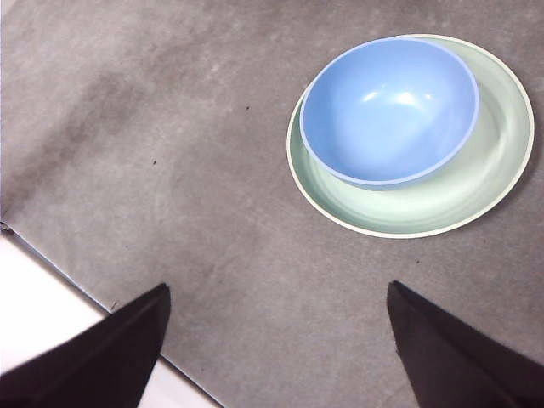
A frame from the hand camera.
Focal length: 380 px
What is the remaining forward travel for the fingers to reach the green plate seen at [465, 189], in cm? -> 19.3 centimeters
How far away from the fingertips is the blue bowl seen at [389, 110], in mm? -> 291 millimeters
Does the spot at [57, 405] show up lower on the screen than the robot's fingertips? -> yes
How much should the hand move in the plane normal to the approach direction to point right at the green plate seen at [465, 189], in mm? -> 152 millimeters to the right, 31 millimeters down
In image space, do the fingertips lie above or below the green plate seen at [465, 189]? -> below
